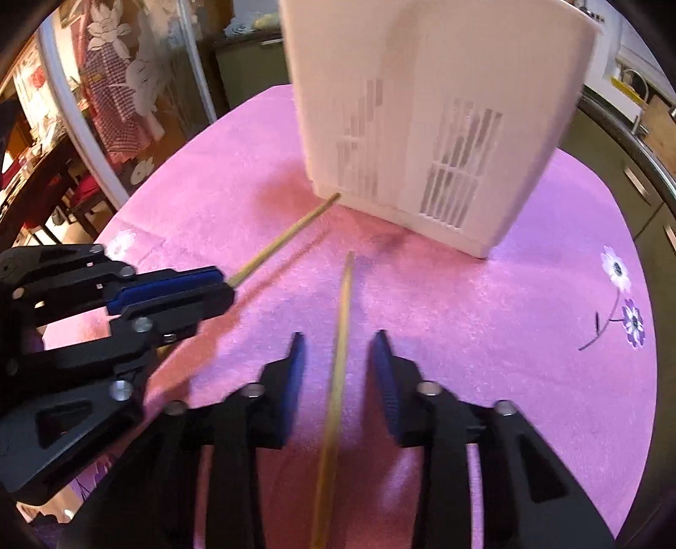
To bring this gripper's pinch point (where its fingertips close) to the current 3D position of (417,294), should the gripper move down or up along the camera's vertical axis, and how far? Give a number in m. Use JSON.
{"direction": "up", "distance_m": 0.028}

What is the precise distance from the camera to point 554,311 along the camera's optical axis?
0.128 m

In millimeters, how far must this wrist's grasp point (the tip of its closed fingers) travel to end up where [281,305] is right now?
41

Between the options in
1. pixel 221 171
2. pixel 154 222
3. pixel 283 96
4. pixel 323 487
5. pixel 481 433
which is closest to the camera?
pixel 481 433

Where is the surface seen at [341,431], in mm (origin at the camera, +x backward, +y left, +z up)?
(-107, -3, -72)

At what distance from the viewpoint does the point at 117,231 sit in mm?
189

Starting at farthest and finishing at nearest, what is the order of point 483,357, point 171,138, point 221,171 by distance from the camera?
point 171,138, point 221,171, point 483,357

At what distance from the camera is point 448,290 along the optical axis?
142 mm

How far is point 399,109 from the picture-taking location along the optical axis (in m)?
0.097

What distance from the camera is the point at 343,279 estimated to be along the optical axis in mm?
149

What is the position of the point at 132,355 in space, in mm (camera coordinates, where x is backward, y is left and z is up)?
(-66, 69, -26)

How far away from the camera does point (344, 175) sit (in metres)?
0.151

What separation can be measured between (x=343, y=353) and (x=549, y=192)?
0.258 m

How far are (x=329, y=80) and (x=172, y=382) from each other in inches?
7.10

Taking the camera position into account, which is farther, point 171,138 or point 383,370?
point 171,138

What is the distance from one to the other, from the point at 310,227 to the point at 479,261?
11.3 centimetres

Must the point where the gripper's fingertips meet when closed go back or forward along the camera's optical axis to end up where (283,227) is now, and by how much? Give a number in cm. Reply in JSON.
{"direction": "forward", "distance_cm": 4.2}

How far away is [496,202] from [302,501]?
0.572ft

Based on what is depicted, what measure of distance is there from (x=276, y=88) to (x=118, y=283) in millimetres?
411

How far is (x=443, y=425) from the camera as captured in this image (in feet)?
0.197

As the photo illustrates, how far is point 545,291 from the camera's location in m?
0.136

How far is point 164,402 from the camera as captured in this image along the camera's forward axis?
11.3cm

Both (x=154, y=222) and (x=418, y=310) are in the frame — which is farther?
(x=154, y=222)

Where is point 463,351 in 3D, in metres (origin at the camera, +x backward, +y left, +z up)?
(-0.123, -0.068, -0.039)

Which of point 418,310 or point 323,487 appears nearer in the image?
point 323,487

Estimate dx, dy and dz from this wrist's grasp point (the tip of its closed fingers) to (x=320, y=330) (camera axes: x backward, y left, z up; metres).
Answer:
(-0.005, 0.009, 0.010)

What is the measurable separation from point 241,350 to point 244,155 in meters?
0.191
